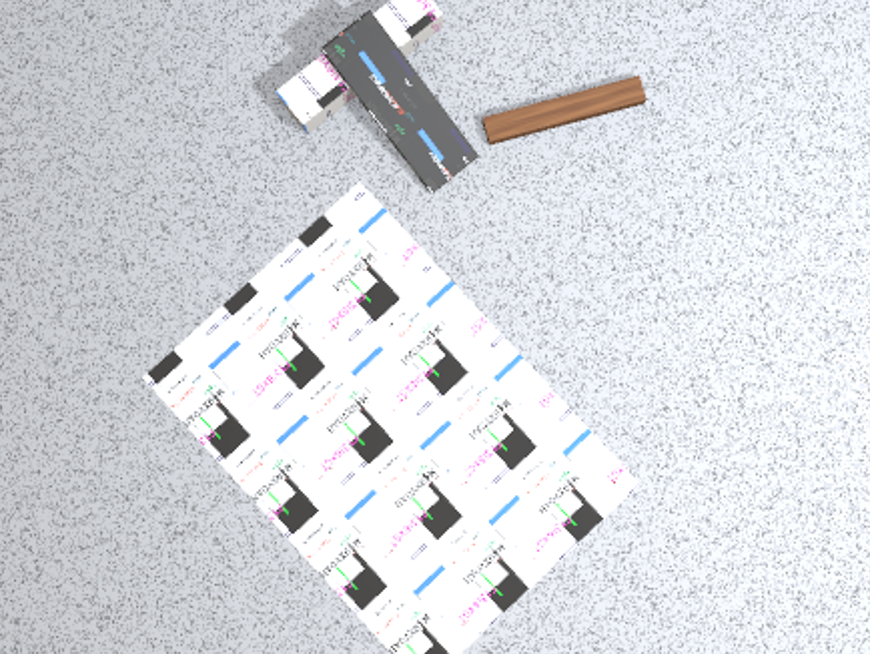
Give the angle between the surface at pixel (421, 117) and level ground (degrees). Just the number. 21
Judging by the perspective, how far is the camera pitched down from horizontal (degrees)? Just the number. 85
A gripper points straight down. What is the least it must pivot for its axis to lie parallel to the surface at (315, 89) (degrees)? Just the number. 90
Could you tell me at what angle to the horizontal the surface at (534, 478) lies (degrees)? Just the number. 0
